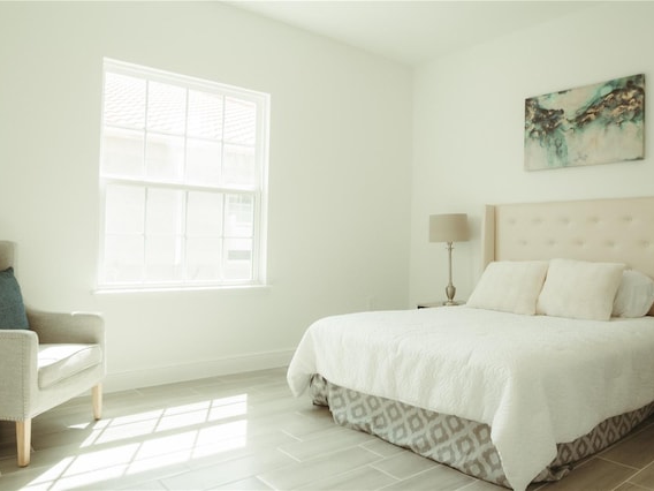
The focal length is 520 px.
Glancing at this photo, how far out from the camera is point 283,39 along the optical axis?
443 centimetres

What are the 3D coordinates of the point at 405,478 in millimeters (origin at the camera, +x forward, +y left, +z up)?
(2282, -346, -1023)

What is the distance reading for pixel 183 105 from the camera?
13.1 ft

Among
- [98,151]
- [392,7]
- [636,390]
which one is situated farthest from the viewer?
[392,7]

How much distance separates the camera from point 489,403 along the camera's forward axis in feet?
7.26

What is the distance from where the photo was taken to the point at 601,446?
2606mm

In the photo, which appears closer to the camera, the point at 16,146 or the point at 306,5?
the point at 16,146

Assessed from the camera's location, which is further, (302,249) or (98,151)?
(302,249)

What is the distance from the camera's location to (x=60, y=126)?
11.0ft

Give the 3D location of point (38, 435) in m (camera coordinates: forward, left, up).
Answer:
(2.73, 1.51, -0.99)

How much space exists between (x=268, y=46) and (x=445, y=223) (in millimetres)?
2133

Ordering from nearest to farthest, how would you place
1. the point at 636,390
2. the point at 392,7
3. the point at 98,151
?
the point at 636,390 → the point at 98,151 → the point at 392,7

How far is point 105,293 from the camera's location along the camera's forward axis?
351 centimetres

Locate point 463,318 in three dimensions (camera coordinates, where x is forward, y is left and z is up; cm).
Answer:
(335, -88, -47)

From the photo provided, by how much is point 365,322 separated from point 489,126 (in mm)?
2574

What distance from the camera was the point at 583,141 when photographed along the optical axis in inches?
159

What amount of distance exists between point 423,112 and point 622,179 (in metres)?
2.10

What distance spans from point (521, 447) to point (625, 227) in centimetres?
236

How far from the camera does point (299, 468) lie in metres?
2.37

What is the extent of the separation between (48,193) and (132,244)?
65 centimetres

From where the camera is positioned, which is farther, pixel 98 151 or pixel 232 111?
pixel 232 111

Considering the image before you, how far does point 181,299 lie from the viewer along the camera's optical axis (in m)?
3.85

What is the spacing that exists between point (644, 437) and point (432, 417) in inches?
49.7
